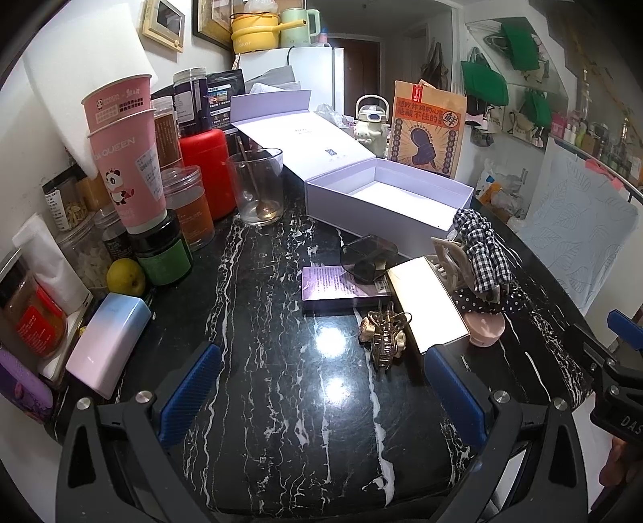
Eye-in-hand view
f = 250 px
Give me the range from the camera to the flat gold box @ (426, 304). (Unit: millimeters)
197 millimeters
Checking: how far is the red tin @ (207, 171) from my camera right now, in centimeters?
33.4 centimeters
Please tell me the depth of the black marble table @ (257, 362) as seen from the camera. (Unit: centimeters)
20.2 centimeters
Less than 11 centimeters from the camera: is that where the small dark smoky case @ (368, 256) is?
nope
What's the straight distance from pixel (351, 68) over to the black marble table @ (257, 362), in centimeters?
420.1 centimeters
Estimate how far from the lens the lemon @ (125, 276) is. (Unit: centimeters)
22.6 centimeters
